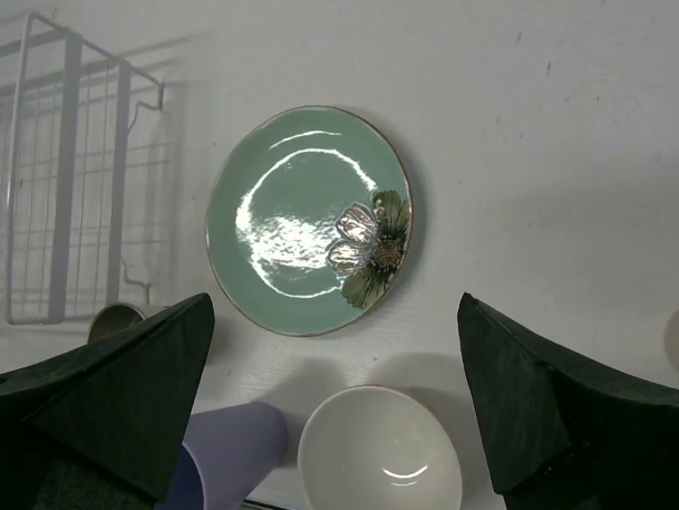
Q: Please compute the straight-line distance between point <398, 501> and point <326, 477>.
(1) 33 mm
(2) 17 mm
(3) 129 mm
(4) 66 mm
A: 4
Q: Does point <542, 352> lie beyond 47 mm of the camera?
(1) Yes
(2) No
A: 1
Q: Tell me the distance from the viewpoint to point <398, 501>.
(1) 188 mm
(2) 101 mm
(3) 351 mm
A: 3
